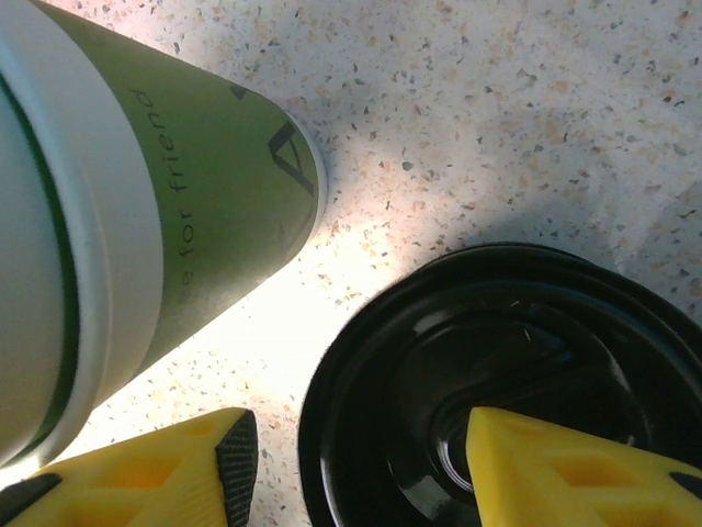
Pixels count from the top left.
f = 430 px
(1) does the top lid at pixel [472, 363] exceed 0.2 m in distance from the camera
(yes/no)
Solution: no
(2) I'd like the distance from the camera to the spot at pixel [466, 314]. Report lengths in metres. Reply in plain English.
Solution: In camera coordinates, the spot at pixel [466, 314] has a depth of 0.106 m.
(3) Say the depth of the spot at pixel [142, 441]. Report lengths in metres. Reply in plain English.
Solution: The distance between the lens and the spot at pixel [142, 441] is 0.073 m.
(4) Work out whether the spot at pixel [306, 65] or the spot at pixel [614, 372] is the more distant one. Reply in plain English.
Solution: Between the spot at pixel [306, 65] and the spot at pixel [614, 372], the one lying at greater depth is the spot at pixel [306, 65].
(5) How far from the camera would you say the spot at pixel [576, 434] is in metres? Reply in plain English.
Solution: In camera coordinates, the spot at pixel [576, 434] has a depth of 0.075 m.
